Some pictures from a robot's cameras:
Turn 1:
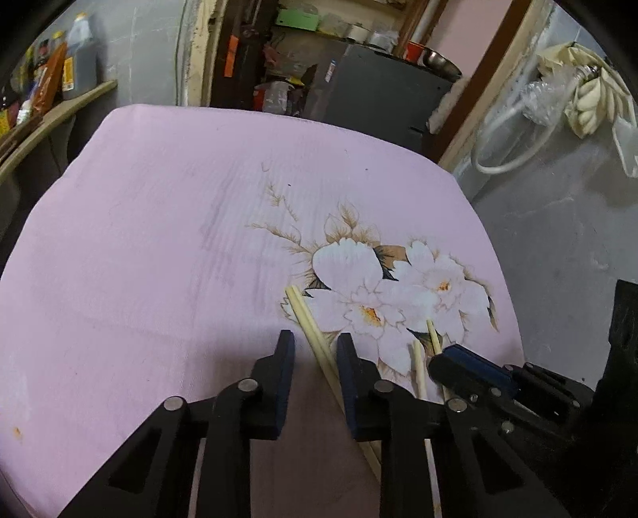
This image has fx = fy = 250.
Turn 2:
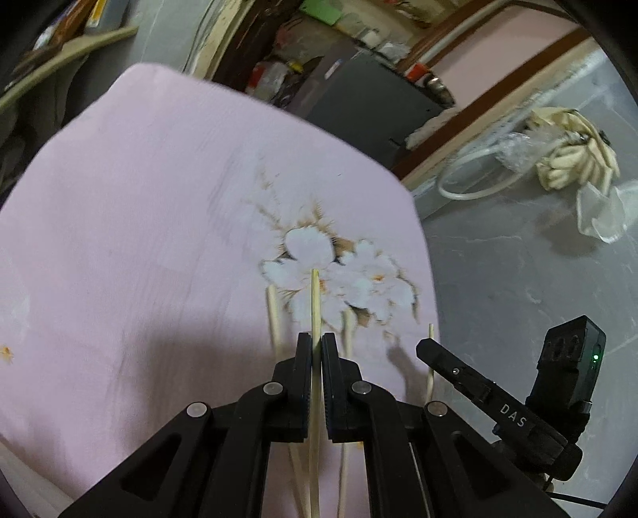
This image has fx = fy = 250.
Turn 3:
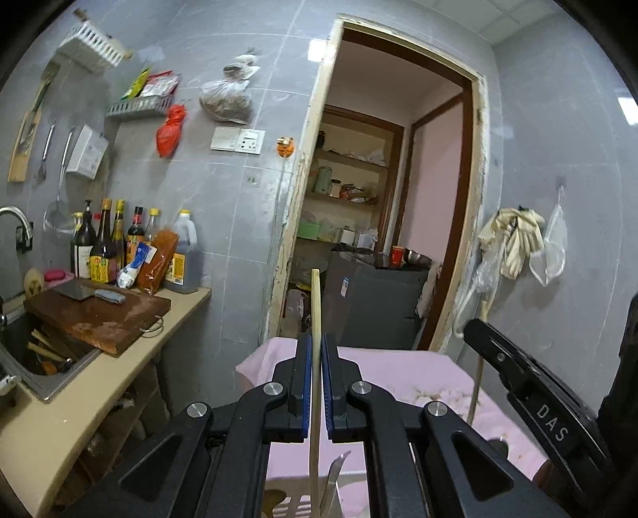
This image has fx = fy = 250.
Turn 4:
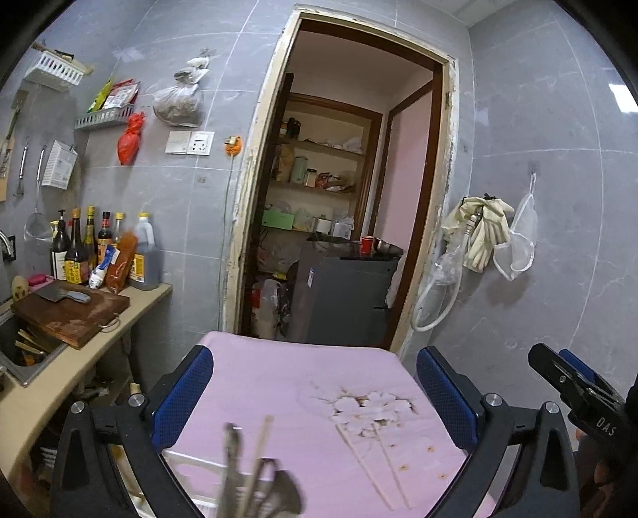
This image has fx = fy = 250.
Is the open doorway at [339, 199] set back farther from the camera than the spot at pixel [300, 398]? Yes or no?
yes
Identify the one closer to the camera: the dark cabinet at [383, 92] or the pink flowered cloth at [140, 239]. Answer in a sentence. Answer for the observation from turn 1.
Comparing the dark cabinet at [383, 92] and the pink flowered cloth at [140, 239], the smaller distance from the camera belongs to the pink flowered cloth.
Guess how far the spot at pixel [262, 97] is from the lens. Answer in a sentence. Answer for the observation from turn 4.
From the lens, the spot at pixel [262, 97] is about 656 mm away.
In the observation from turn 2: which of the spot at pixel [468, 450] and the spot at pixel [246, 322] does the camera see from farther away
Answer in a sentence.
Between the spot at pixel [468, 450] and the spot at pixel [246, 322], the object deeper in the scene is the spot at pixel [246, 322].
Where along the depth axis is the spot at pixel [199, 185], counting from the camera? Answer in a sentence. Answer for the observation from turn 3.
The range from the camera to the spot at pixel [199, 185] is 698 mm.
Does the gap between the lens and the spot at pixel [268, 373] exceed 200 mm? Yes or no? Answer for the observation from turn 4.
yes
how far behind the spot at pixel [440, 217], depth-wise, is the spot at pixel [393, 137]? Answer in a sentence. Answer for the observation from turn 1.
Compared with the spot at pixel [440, 217], the spot at pixel [393, 137] is farther from the lens by 630 mm.
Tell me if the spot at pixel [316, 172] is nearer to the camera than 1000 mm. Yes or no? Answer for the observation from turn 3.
no
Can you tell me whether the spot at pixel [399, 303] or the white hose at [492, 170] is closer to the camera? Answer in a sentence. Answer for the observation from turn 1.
Comparing the spot at pixel [399, 303] and the white hose at [492, 170], the smaller distance from the camera belongs to the spot at pixel [399, 303].
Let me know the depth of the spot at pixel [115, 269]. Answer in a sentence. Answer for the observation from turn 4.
Relative to the camera, the spot at pixel [115, 269] sits at a depth of 597 mm.
